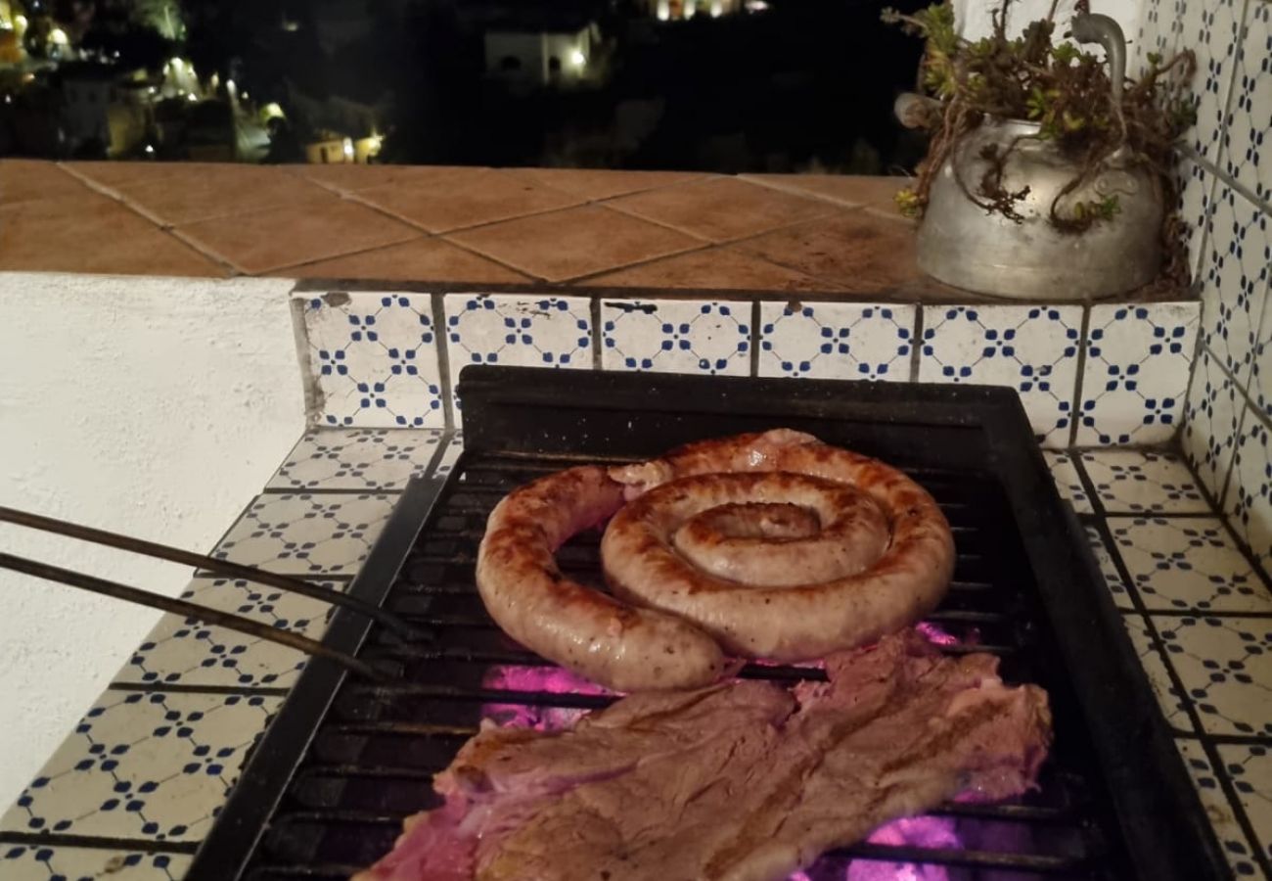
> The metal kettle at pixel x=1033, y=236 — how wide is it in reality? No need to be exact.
about 15 cm
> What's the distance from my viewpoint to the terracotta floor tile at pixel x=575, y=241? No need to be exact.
about 137 cm
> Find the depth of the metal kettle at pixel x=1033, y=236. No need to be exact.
about 121 cm
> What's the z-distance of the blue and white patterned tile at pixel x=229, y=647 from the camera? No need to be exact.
about 105 cm
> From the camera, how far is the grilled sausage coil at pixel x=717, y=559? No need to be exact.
about 101 cm
